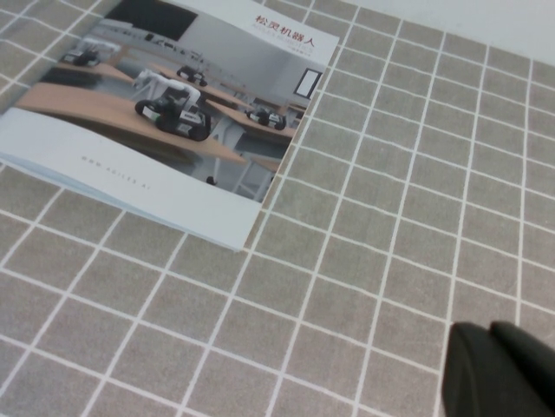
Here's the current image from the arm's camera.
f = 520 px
Operator: For this image, determine the depth of the point at 251,60. Answer in centimeters.
Robot: About 50.4 centimeters.
Operator: How far does the camera sit from the point at 434,347 (centimeters)?
Robot: About 36.0 centimeters.
Operator: Work out how far the point at 205,23 is from the camera's viewpoint. Answer in centimeters.
Robot: About 52.0 centimeters.
Operator: What is the distance between the point at 346,18 and the point at 263,311, measured point to point (centimeters)?
Robot: About 37.1 centimeters.
Operator: Which is nearer to the camera, would you say: the point at 346,18 or the point at 262,228?
Robot: The point at 262,228.
Operator: distance from camera to the point at 218,297 (centimeters)?
Robot: About 35.6 centimeters.
Operator: Please report the distance between the lens and the point at 263,311. Answer in centimeters.
Robot: About 35.5 centimeters.
